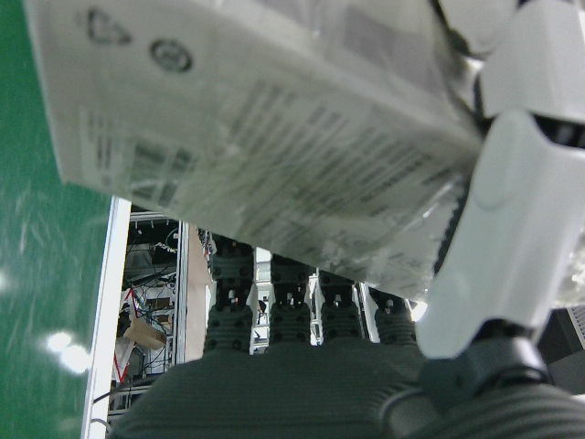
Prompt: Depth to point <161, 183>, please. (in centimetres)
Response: Around 12.7 cm.

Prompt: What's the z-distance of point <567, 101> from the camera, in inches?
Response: The depth is 2.9 in.

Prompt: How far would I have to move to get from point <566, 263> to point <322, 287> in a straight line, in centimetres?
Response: Estimated: 10.7 cm.

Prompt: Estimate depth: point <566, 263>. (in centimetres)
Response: 7.8 cm from the camera.

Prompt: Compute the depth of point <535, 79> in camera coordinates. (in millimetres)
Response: Close to 75 mm.

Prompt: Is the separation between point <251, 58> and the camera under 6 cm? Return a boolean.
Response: false

